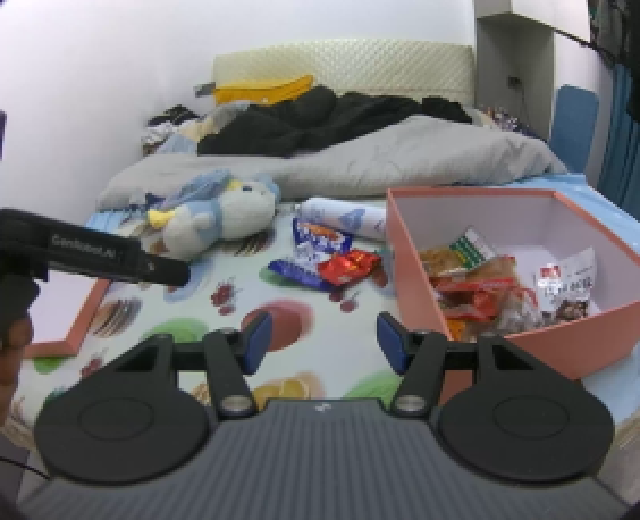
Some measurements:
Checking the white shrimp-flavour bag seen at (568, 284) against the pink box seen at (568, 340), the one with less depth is the pink box.
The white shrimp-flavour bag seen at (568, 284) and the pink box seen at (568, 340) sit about 9.3 inches from each other.
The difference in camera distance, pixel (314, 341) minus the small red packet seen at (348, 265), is -4.0 inches.
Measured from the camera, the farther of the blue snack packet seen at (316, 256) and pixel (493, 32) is pixel (493, 32).
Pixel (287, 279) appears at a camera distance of 17.8 inches.
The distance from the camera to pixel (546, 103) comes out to 54.0 inches.
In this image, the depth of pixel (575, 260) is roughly 13.4 inches.
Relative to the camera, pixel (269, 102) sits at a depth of 65.6 inches.
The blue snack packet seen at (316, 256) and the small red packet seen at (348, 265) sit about 2.1 inches from each other.
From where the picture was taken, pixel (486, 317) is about 11.5 inches away.
